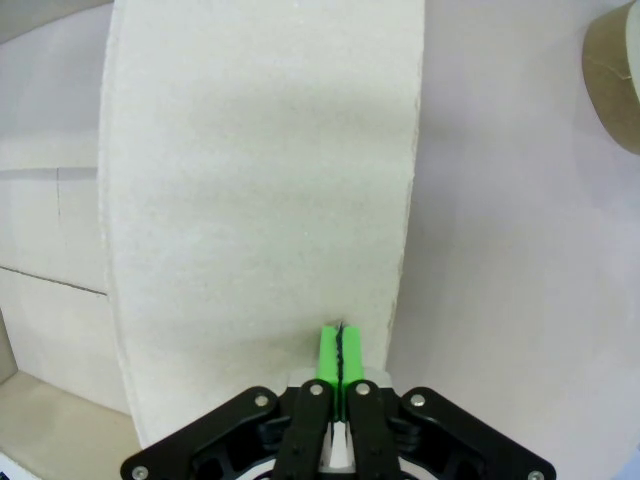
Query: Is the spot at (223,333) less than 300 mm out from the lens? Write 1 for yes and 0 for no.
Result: 1
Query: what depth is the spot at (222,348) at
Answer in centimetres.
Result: 13.7 cm
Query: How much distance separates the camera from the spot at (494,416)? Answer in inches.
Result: 9.6 in
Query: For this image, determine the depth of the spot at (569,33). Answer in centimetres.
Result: 16.7 cm
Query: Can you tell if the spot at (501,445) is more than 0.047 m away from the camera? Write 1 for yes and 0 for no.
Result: 1
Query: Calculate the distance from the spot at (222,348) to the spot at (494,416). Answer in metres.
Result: 0.230 m
